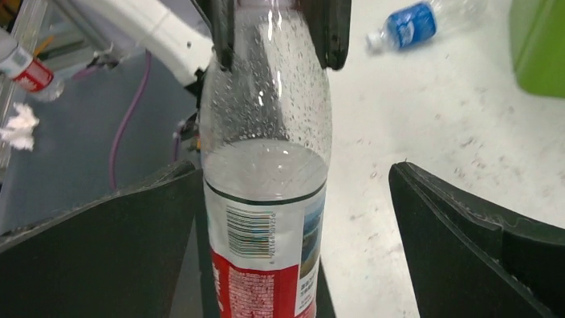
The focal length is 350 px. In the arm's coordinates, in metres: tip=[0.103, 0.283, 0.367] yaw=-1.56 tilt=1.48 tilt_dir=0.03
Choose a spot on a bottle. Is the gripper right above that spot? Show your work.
Bottle: pixel (266, 104)
Going straight down, the gripper lands at: (293, 167)
Gap right in the image ≈ -0.005 m
Gap up in the image ≈ 0.012 m
Image right, in the arm's axes = (cos(yaw), sin(yaw)) = (cos(-1.56), sin(-1.56)) = (0.011, -1.000)
Image up, in the arm's axes = (-sin(yaw), cos(yaw)) = (1.000, 0.011)
Move = gap right × image right + gap up × image up = -0.005 × (0.011, -1.000) + 0.012 × (1.000, 0.011) = (0.012, 0.005) m
New position = tip + move = (0.103, 0.283) + (0.012, 0.005) = (0.115, 0.288) m
Length of the move = √(0.012² + 0.005²) = 0.013 m
Lined up (within 0.02 m)? 0.013 < 0.02, so yes
